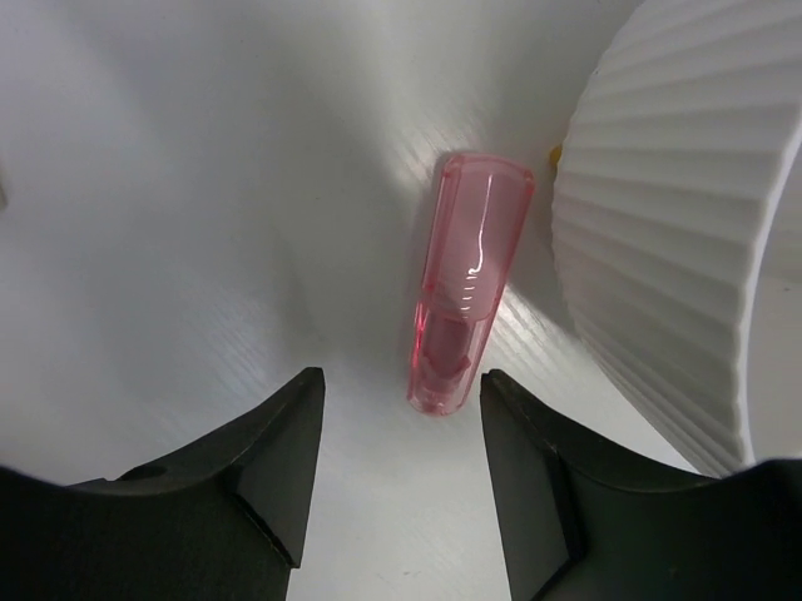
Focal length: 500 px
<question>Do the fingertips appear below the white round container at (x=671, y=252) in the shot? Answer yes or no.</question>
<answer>yes</answer>
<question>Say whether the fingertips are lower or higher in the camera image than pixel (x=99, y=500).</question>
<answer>higher</answer>
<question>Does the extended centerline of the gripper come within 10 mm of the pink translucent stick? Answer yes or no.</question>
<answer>no</answer>
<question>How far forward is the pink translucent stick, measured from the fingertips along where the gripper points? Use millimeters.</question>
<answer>20 mm</answer>
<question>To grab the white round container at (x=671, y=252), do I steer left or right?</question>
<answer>right</answer>
